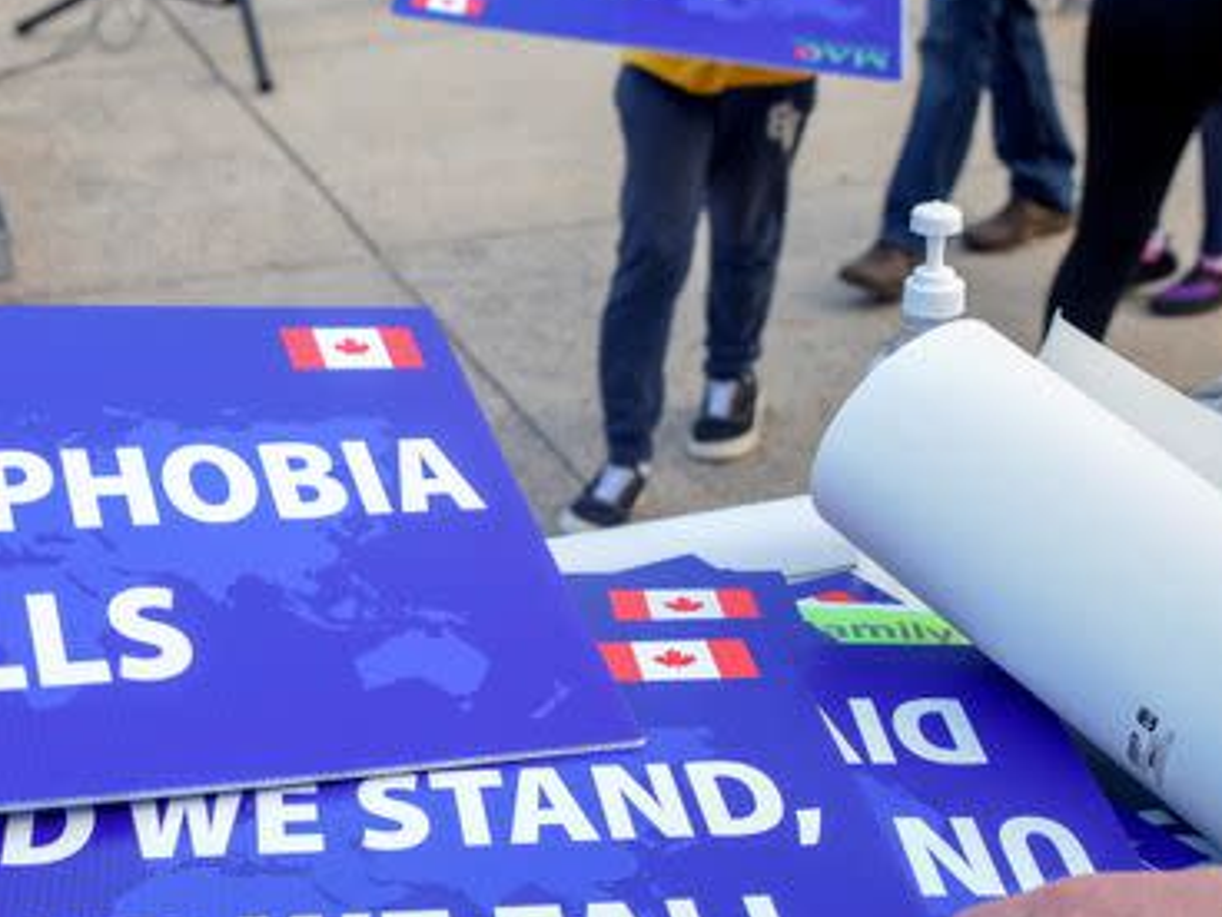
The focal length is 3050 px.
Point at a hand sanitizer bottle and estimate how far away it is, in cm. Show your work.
Location: (931, 280)
Endpoints: (871, 370), (948, 201)
Size in pixels = √((948 − 871)² + (370 − 201)²) = 186 px
Physical size ≈ 10.3 cm
Depth = focal length × physical size ÷ size in pixels = 3050 × 10.3 ÷ 186 = 168.9 cm
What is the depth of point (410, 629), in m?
1.52
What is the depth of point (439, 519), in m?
1.59
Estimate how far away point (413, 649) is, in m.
1.51
